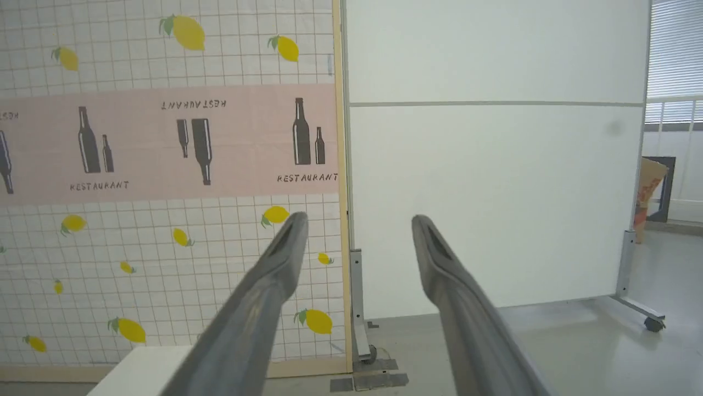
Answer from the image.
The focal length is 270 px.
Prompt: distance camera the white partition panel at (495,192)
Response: 0.980m.

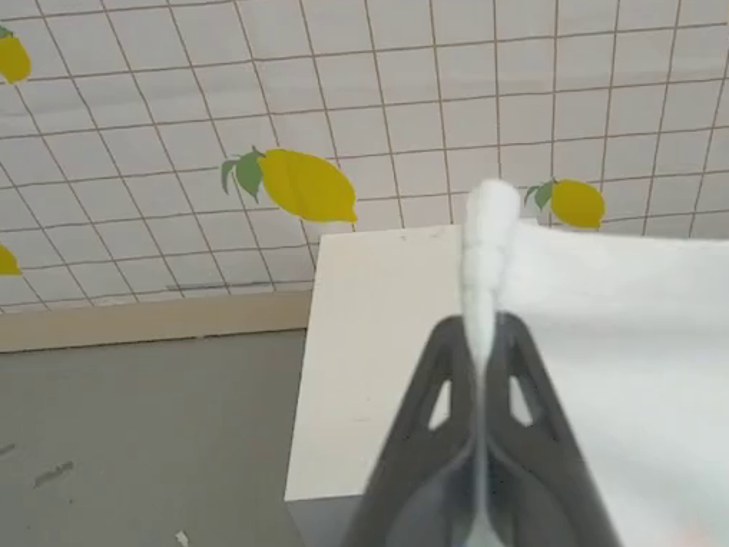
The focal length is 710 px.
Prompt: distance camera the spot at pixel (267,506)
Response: 0.676m.

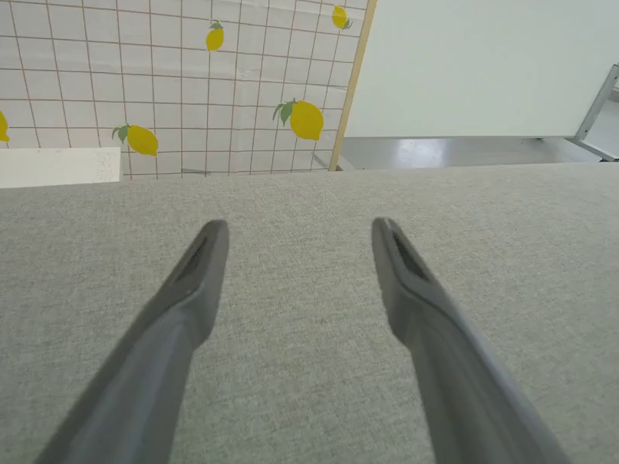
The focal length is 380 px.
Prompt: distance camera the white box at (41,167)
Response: 0.591m.

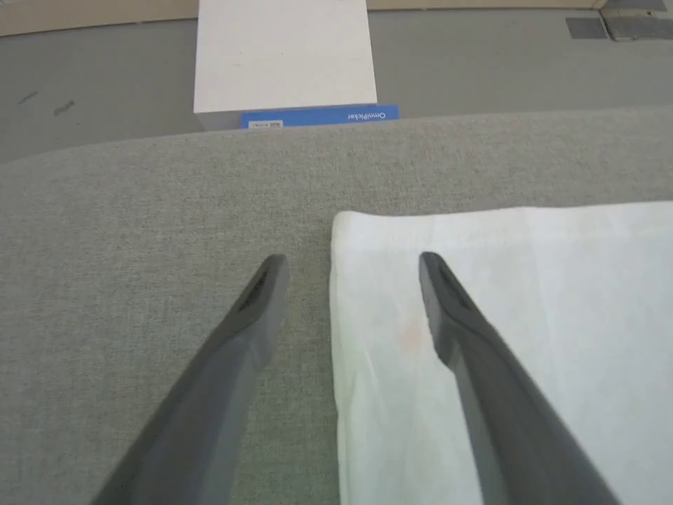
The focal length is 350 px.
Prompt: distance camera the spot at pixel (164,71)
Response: 0.628m.

